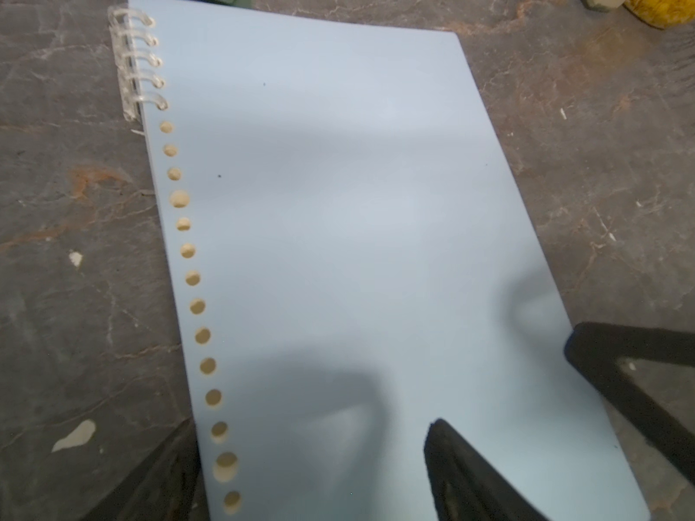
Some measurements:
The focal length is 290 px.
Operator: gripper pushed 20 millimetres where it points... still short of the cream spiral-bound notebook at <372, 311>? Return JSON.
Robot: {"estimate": true}
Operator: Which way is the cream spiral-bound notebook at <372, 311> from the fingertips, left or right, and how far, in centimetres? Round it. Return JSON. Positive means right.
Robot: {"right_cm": 2}
